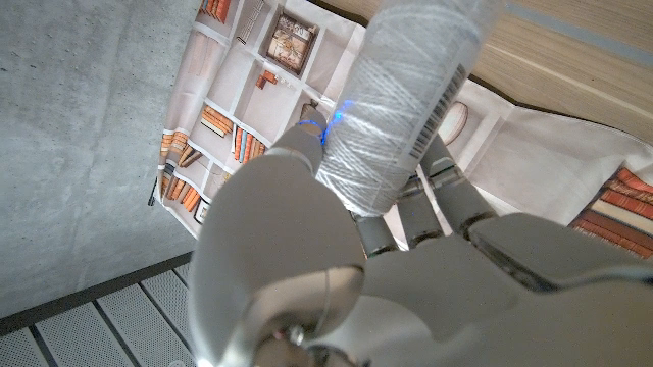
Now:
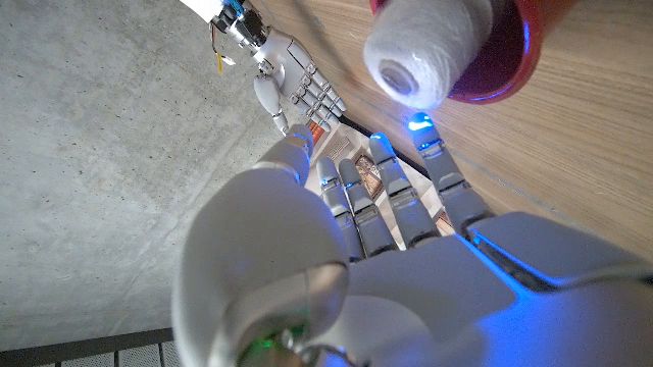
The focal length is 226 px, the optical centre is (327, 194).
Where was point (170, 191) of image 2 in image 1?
[62, 116]
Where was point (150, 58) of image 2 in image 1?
out of view
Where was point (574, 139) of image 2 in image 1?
out of view
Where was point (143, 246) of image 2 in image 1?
[63, 191]
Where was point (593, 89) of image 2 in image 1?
out of view
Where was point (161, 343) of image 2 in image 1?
[139, 282]
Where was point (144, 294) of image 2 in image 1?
[95, 242]
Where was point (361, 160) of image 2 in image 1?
[281, 22]
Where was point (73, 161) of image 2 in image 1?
out of view
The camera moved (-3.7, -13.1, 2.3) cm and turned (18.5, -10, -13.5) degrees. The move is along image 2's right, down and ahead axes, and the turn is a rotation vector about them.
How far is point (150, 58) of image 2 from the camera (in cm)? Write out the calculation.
Same point in image 1: out of view, so can't triangulate
Depth ≈ 66.8 cm
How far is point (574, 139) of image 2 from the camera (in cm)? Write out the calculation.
Same point in image 1: out of view, so can't triangulate
Depth ≈ 20.4 cm
